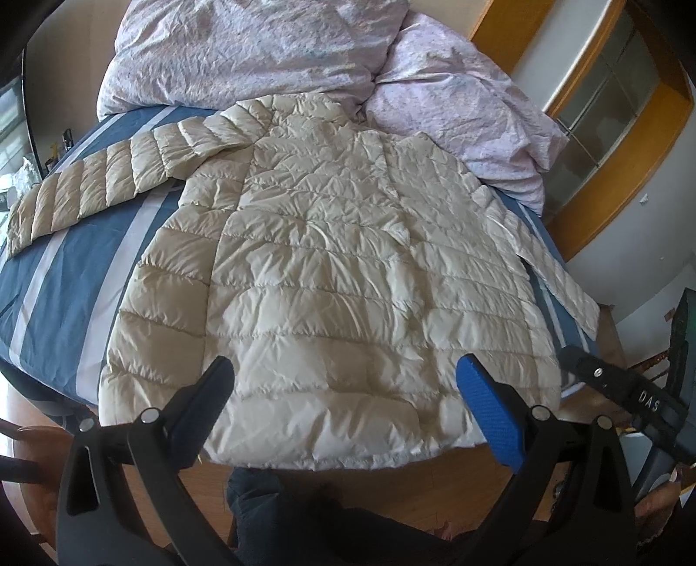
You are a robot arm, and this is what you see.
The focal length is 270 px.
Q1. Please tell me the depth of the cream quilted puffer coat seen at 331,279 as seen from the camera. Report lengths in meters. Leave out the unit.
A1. 0.255

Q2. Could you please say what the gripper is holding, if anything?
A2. Nothing; its jaws are open

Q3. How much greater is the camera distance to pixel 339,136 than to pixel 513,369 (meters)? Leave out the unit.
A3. 0.162

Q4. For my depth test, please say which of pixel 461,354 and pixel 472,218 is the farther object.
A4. pixel 472,218

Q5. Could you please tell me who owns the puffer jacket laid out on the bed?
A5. Can't tell from the photo

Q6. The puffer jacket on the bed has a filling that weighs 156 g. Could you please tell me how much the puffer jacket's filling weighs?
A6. 156 g

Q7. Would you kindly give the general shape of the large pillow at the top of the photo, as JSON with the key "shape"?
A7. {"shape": "roughly rectangular"}

